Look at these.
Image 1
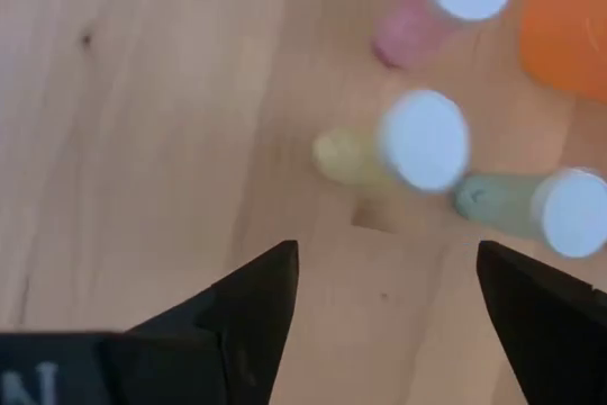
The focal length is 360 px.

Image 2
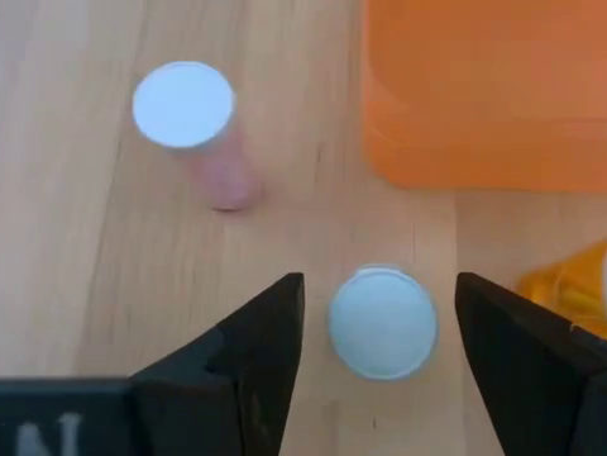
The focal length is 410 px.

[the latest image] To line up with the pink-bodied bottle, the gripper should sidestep left.
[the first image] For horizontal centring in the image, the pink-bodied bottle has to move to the left.
